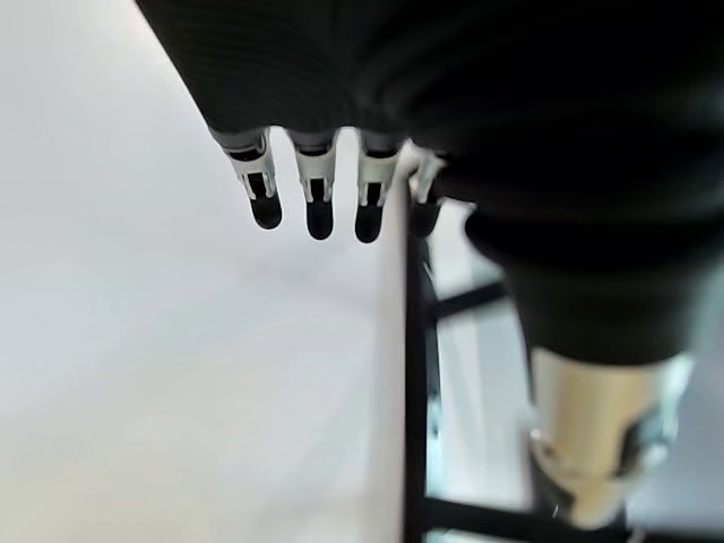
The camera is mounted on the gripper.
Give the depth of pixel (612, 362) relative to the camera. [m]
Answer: Depth: 0.08 metres.
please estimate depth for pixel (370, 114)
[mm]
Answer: I'd estimate 75 millimetres.
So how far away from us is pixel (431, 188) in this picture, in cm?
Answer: Approximately 8 centimetres.
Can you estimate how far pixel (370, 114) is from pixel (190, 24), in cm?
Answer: 3 centimetres or so.
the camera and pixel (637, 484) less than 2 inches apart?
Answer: no
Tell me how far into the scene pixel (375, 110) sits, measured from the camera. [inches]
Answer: It's roughly 3 inches from the lens.
